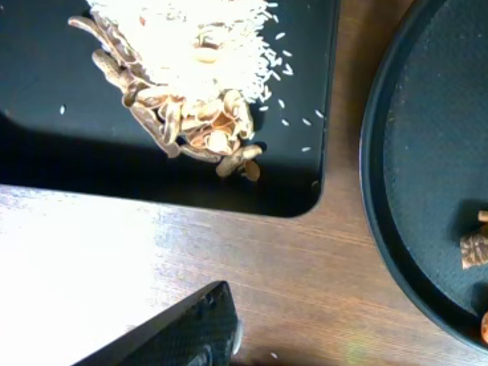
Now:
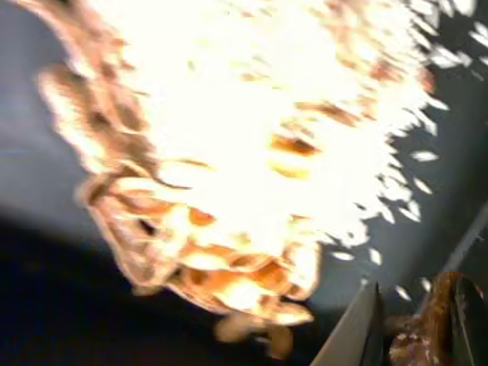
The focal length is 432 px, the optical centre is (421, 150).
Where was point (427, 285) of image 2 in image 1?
[319, 114]
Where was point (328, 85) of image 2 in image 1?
[211, 11]
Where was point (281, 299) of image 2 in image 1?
[240, 141]
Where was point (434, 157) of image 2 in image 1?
[283, 34]
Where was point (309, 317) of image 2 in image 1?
[261, 150]
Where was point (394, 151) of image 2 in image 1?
[262, 38]
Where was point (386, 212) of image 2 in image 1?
[274, 74]
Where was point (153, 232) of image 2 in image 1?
[163, 121]
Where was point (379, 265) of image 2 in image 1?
[285, 108]
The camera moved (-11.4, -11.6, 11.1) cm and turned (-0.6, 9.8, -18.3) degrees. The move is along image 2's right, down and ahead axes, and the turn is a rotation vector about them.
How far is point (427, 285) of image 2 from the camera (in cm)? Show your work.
In image 1: (319, 114)
Lens distortion: small
With the camera's turn undone = (319, 114) rotated by (0.6, -9.8, 18.3) degrees = (257, 63)
Disparity in y = 63 - 285 = -222 px
Pixels from centre = 63 - 150 = -87 px
Depth = (focal length * move down - pixels from centre * move ahead) / disparity = (432 * (-11.6) - (-87) * 11.1) / (-222) = (-5011.2 - (-965.7)) / (-222) = -4045.5 / (-222) = 18.2 cm
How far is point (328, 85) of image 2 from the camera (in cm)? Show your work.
In image 1: (211, 11)
Lens distortion: small
With the camera's turn undone = (211, 11) rotated by (0.6, -9.8, 18.3) degrees = (174, -85)
Disparity in y = -85 - 85 = -170 px
Pixels from centre = -85 - 150 = -235 px
Depth = (focal length * move down - pixels from centre * move ahead) / disparity = (432 * (-11.6) - (-235) * 11.1) / (-170) = (-5011.2 - (-2608.5)) / (-170) = -2402.7 / (-170) = 14.1 cm
